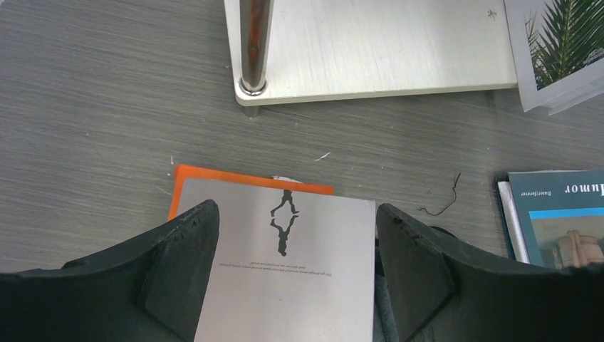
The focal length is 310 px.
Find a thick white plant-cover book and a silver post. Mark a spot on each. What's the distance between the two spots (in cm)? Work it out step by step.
Thick white plant-cover book: at (290, 292), depth ≈ 25.4 cm
Silver post: at (252, 51), depth ≈ 27.5 cm
Offset across the image ≈ 21.0 cm
Depth offset = 27.5 - 25.4 = 2.1 cm
Straight-line distance = sqrt(offset across the image^2 + depth offset^2) = sqrt(21.0^2 + 2.1^2) = 21.1 cm
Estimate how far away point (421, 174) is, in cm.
42.4
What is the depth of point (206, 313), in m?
0.240
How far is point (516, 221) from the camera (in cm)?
40.2
